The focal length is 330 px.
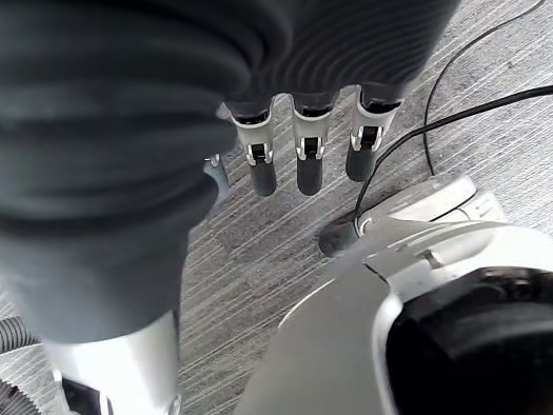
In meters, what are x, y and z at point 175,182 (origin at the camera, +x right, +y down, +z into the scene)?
(-0.019, -0.005, 0.064)

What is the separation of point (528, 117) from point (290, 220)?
423 millimetres

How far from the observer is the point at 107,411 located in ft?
0.229

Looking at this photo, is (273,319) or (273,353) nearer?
(273,353)

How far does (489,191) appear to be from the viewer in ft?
1.825

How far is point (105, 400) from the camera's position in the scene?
0.226 feet

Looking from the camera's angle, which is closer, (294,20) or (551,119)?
(294,20)

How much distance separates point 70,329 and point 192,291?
27.92 inches

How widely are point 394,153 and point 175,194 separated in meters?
0.576

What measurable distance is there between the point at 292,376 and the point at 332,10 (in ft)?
0.315

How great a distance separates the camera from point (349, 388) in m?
0.081

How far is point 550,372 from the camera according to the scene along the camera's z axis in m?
0.087

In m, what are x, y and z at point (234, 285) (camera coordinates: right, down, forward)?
(-0.090, 0.169, 0.703)

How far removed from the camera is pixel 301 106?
0.168 metres

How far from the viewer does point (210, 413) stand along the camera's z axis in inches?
30.13

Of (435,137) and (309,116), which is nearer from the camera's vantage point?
(309,116)

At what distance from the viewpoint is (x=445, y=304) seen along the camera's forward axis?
0.104m
